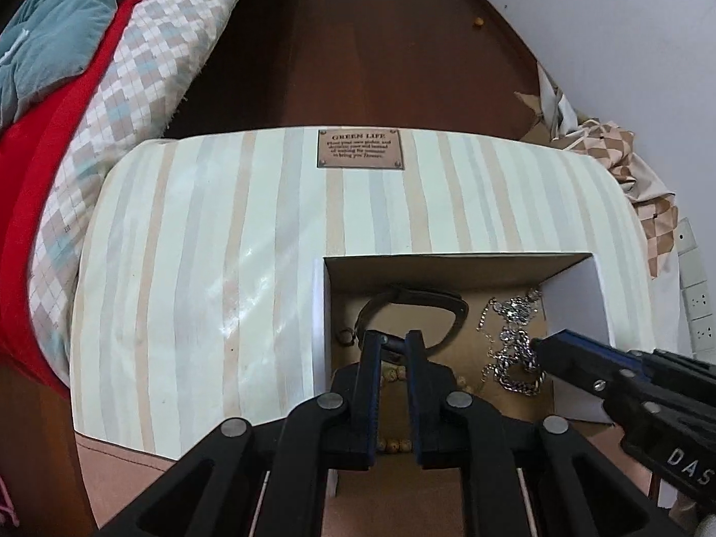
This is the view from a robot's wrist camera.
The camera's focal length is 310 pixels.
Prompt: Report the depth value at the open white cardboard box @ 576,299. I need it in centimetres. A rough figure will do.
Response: I'd estimate 20 cm.

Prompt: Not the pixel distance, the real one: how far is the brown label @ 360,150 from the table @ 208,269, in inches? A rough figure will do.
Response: Close to 6 in.

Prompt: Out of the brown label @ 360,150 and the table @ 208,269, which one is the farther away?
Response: That would be the brown label.

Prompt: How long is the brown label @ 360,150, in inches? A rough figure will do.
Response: Around 3 in, longest side.

